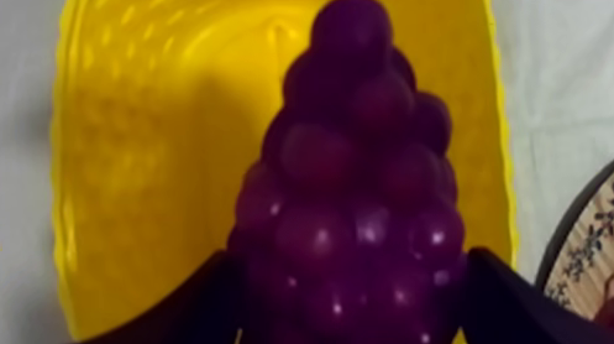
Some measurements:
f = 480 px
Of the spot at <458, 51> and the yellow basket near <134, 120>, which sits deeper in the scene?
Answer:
The yellow basket near <134, 120>, I'd say.
